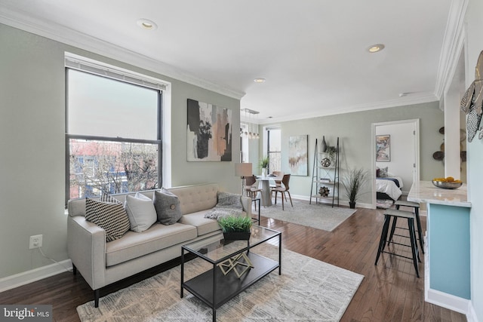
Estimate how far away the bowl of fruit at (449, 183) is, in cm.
253.9
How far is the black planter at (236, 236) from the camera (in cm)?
220.1
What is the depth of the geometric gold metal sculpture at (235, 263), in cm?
219.9
